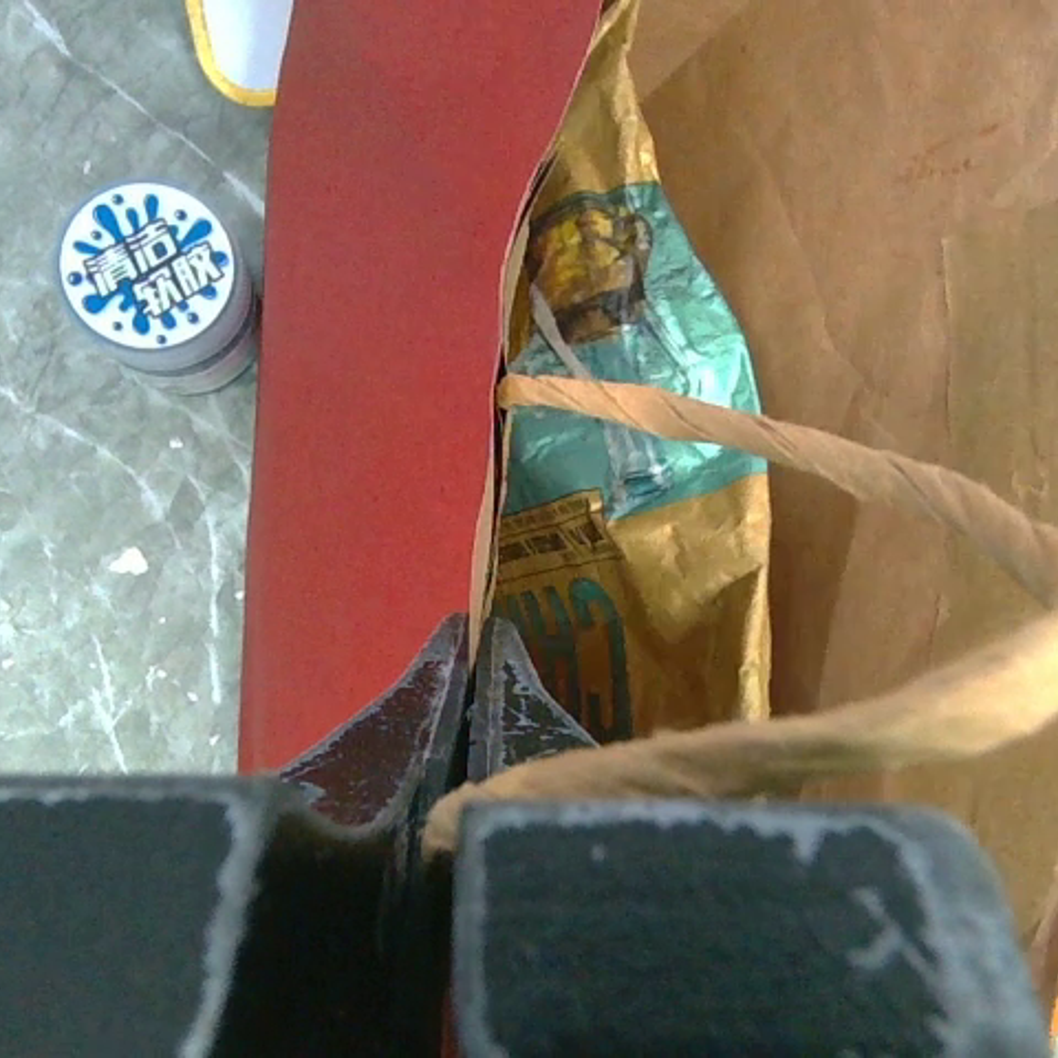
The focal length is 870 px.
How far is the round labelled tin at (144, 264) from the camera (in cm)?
30.3
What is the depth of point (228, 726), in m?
0.365
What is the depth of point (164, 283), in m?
0.297
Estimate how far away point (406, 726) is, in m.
0.096
